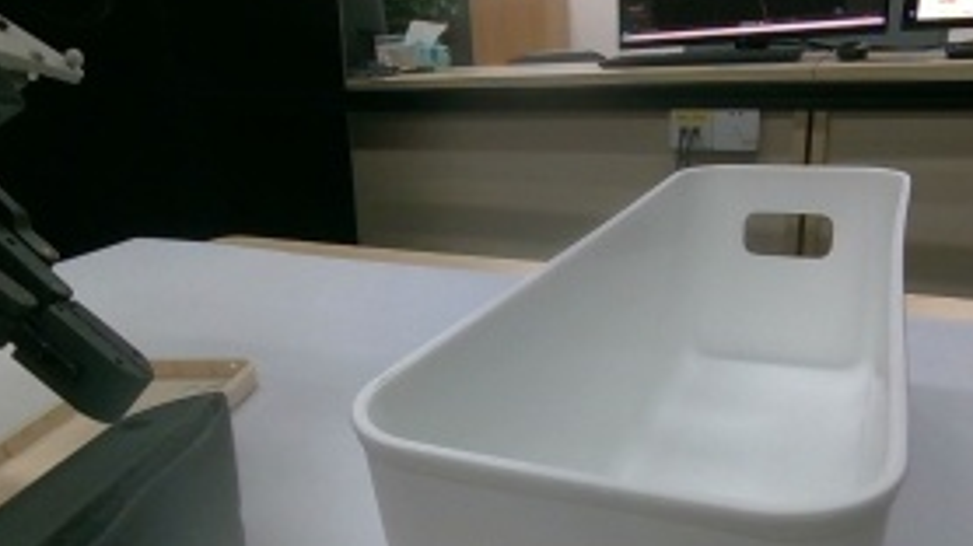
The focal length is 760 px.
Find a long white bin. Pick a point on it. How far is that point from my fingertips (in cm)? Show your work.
Where the fingertips would meet: at (598, 410), depth ≈ 11.2 cm
Long white bin: at (656, 526), depth ≈ 11.9 cm
Ahead = object depth − fingertip depth = 11.9 − 11.2 = 0.7 cm
Right of the fingertips ≈ 1.0 cm
Down from the fingertips ≈ 1.9 cm
Straight-line distance = √(ahead² + right² + down²) = √(0.7² + 1.0² + 1.9²) = 2.3 cm
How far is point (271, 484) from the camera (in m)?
0.306
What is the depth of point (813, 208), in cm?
34.8
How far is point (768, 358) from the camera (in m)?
0.378
